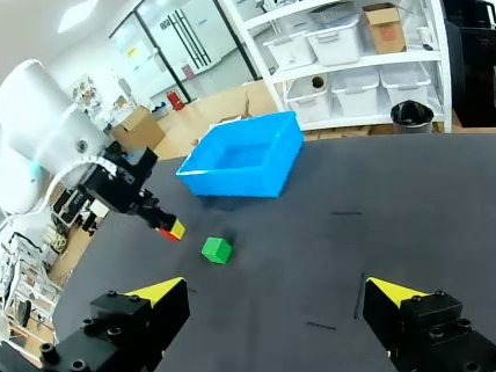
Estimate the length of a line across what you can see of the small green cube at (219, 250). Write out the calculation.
Actual span ≈ 4.5 cm
Edge pixels: (204, 243), (230, 256)
Span in the image = sqrt((230 - 204)^2 + (256 - 243)^2) = 29 px
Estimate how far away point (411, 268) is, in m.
0.248
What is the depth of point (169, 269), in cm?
40.0
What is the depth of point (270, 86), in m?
1.507
